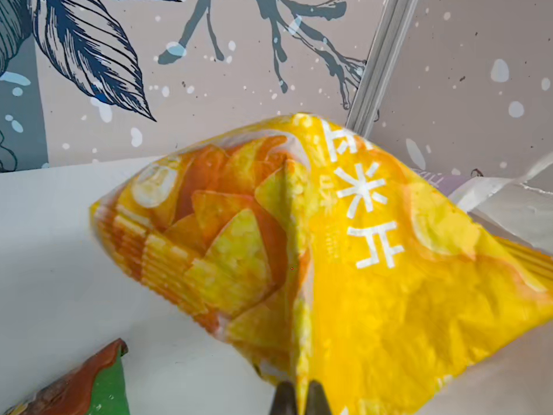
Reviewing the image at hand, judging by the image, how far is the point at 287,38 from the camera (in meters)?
0.636

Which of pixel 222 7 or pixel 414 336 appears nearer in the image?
pixel 414 336

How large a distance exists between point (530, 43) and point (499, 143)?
144 mm

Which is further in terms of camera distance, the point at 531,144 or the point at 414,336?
the point at 531,144

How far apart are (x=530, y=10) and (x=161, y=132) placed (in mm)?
568

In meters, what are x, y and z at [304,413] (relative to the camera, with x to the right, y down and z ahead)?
(0.006, 0.040, 0.085)

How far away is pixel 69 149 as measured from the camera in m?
0.541

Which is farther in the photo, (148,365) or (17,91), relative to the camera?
(17,91)

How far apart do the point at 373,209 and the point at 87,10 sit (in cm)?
47.2

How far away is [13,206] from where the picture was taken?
45.5 cm

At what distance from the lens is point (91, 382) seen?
0.261 m

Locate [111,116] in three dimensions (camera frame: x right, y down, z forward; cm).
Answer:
(-22.7, -12.0, 54.9)

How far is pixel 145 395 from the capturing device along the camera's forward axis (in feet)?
1.103

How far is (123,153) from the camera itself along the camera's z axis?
23.11 inches

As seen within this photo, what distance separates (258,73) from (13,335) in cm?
46.8

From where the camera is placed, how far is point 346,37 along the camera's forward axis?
698 millimetres

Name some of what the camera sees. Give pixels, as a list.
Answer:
- yellow packet [344, 259]
- torn white bag wall [527, 411]

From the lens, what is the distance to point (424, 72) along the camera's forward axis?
69.0cm
